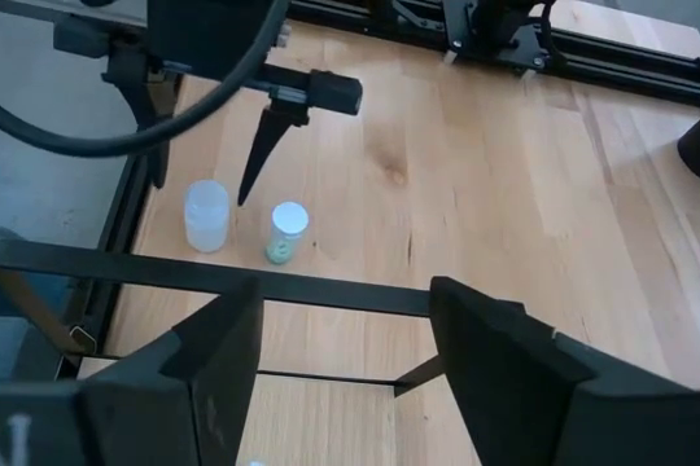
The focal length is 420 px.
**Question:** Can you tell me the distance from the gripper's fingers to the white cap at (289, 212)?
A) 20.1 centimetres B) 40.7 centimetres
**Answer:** A) 20.1 centimetres

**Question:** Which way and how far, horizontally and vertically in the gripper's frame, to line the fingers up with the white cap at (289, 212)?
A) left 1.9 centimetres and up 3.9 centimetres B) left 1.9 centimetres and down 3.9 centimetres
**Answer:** B) left 1.9 centimetres and down 3.9 centimetres

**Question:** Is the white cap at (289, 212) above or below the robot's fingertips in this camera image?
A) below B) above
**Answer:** B) above

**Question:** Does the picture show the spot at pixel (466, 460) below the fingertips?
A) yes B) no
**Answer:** A) yes

